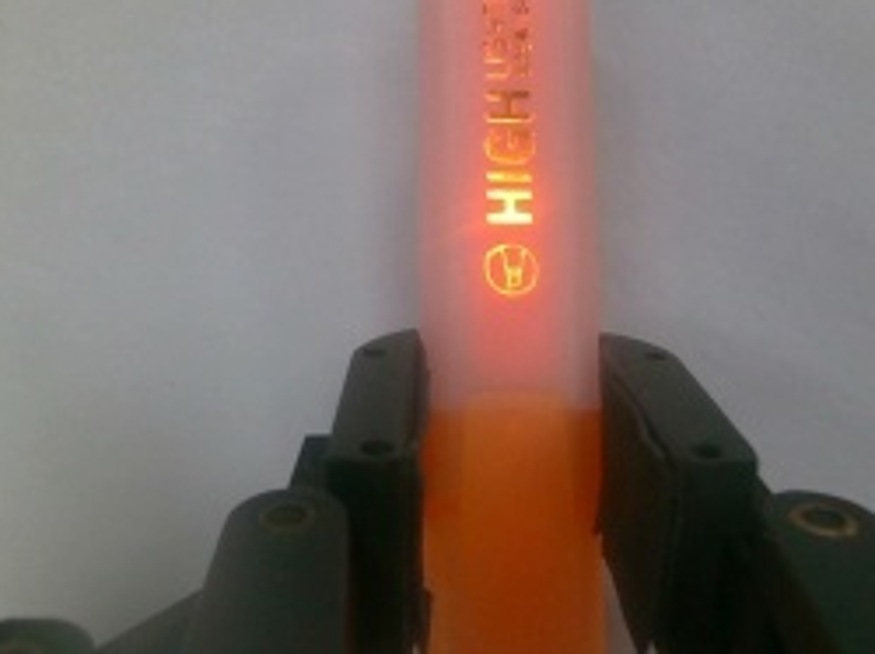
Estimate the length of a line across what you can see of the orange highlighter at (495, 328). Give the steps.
True span ≈ 1.9 cm
Endpoints: (421, 328), (596, 328)
Span in pixels = 596 − 421 = 175 px
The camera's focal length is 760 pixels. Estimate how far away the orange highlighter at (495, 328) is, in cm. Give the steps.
Distance from the camera = focal length × true span / span in pixels = 760 × 1.9 / 175 = 8.3 cm
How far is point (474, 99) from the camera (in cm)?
8.6
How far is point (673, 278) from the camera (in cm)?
12.6
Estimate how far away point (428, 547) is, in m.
0.081
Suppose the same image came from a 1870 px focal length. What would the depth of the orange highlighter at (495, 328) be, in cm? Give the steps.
Distance from the camera = focal length × true span / span in pixels = 1870 × 1.9 / 175 = 20.3 cm
